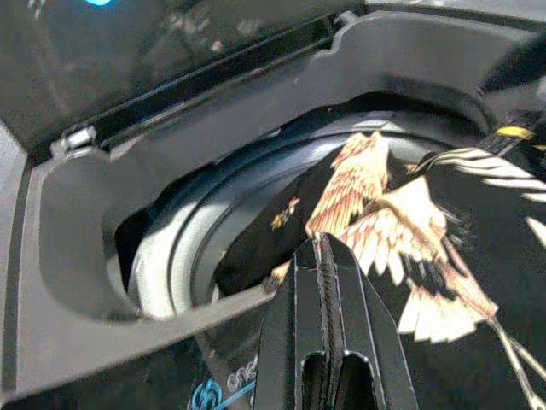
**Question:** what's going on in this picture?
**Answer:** a gripper is in front of an open top-loading washing machine, with dark fabric printed with pale birds hanging partly into the opening.

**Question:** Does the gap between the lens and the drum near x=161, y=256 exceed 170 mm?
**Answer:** Yes.

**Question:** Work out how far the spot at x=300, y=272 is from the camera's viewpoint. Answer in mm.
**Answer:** ~87 mm.

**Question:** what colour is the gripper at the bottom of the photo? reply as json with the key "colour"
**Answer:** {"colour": "black"}

